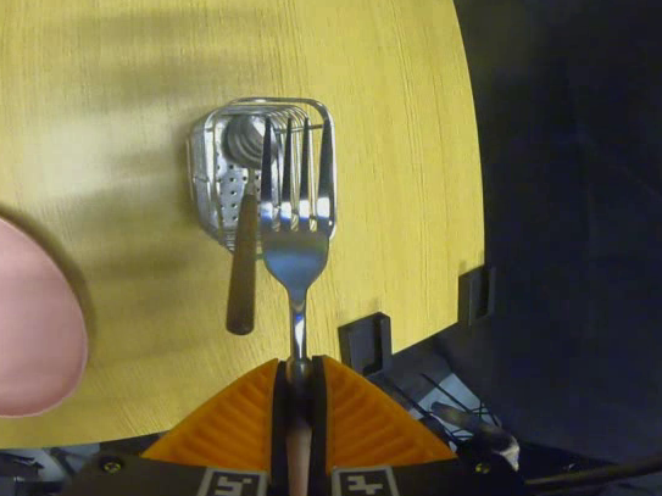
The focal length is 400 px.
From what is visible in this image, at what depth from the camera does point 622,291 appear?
2.437 ft

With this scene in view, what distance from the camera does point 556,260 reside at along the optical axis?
870mm

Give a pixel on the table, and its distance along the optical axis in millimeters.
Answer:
(101, 59), 240 millimeters

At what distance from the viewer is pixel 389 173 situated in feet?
1.325

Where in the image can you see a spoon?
(245, 223)

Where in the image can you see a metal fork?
(296,223)

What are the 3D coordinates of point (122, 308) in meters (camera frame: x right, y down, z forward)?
(-0.171, 0.062, 0.297)

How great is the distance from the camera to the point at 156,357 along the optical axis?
32.2 cm

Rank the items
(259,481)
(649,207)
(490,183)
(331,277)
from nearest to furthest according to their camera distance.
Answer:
(259,481), (331,277), (649,207), (490,183)

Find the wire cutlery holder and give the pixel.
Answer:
(206,174)

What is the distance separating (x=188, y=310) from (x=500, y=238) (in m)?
0.871

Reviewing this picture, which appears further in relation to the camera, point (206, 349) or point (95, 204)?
point (206, 349)

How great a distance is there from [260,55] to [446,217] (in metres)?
0.297

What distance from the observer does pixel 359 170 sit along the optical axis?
384 millimetres

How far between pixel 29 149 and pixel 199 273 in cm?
18.3

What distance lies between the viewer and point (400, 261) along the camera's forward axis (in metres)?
0.442

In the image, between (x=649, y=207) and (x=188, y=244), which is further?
(x=649, y=207)

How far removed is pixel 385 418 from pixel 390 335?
0.342m

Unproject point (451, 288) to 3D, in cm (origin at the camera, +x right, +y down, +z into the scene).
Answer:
(15.7, 6.2, 50.5)

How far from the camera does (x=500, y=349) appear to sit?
1.229 metres

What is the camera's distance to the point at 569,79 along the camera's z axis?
587 millimetres
